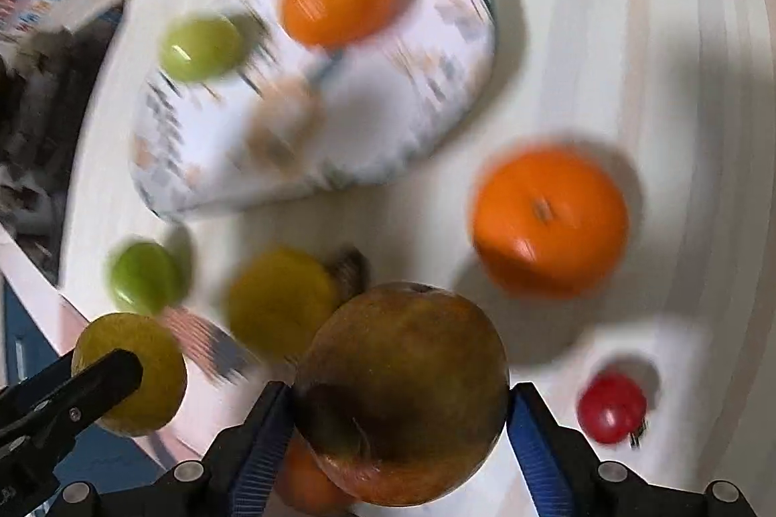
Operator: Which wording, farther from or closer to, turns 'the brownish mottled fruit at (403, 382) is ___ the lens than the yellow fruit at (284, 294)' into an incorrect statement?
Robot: Farther from
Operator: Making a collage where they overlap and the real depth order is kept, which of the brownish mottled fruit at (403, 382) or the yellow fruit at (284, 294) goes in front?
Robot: The brownish mottled fruit
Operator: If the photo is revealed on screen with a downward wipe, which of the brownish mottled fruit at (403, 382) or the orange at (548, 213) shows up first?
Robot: The orange
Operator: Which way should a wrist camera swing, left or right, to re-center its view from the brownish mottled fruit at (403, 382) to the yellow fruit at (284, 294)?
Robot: Left
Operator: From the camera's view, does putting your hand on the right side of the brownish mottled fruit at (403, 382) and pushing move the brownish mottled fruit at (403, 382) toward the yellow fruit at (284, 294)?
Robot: Yes
